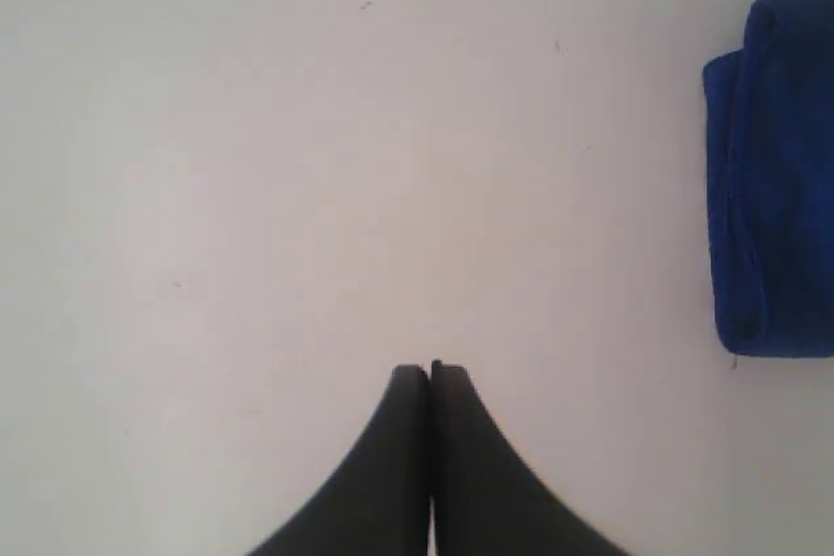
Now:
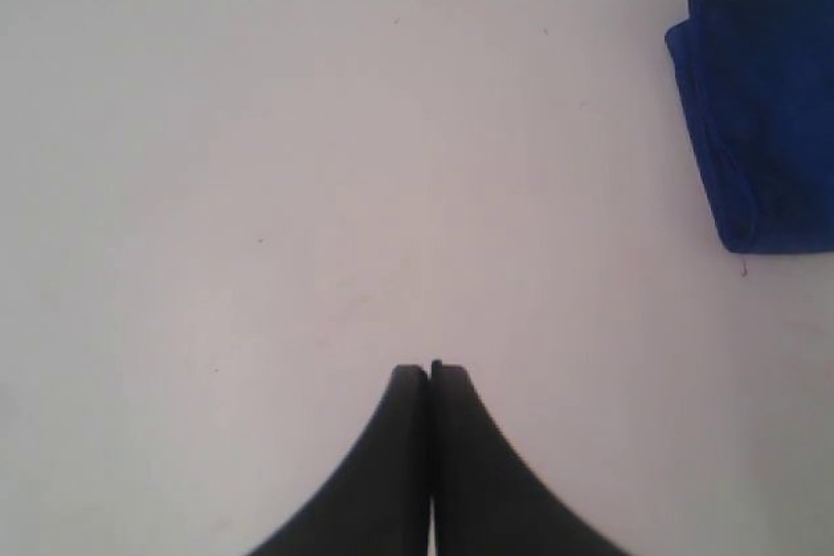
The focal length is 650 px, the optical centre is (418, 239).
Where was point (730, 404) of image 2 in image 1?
[696, 507]
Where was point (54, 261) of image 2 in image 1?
out of view
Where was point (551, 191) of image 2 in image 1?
[540, 260]
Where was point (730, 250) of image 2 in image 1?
[728, 349]
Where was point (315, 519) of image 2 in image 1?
on the gripper
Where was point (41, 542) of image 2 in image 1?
out of view
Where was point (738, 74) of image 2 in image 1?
[781, 145]
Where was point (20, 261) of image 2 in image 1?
out of view
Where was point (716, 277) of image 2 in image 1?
[707, 373]
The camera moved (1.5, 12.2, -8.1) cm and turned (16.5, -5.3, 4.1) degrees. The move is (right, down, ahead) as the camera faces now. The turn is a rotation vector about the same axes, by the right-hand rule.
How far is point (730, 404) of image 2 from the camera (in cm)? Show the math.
Same point in image 1: (696, 507)
Lens distortion: small
With the camera's turn undone = (696, 507) rotated by (-16.5, 5.3, -4.1) degrees = (864, 757)
Parallax in y = 757 - 404 = 353 px
Pixels from centre = 757 - 239 = 518 px
Depth = (focal length × move down - pixels from centre × move ahead) / parallax = (650 × 12.2 - 518 × (-8.1)) / 353 = (7930 - (-4195.8)) / 353 = 12125.8 / 353 = 34.4 cm
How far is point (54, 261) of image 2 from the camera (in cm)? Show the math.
Same point in image 1: out of view, so can't triangulate
Estimated depth ≈ 37.8 cm
